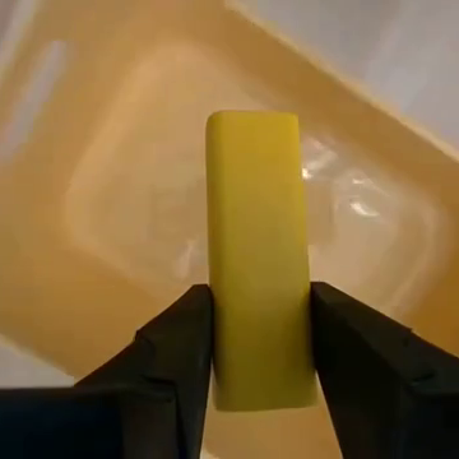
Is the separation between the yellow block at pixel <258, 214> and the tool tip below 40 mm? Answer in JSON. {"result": true}
